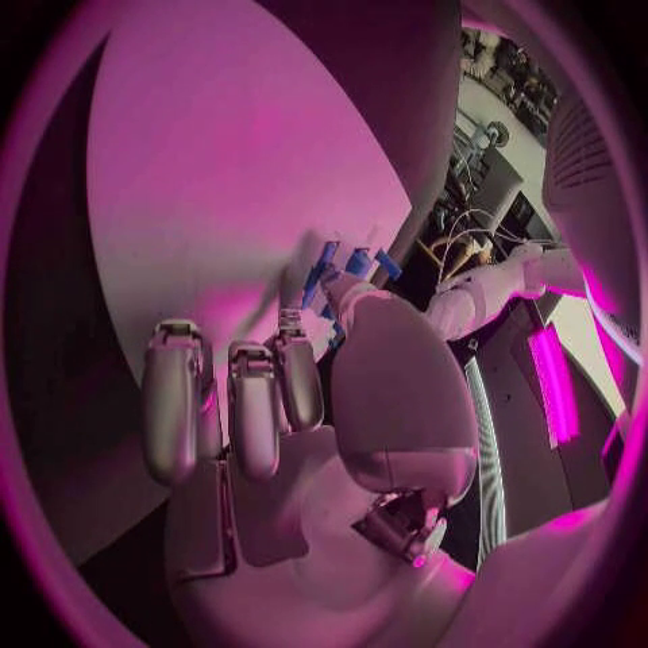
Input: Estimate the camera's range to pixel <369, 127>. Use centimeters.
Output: 9.0 cm
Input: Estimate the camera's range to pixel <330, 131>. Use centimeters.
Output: 7.4 cm
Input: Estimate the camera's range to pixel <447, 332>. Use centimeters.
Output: 32.9 cm
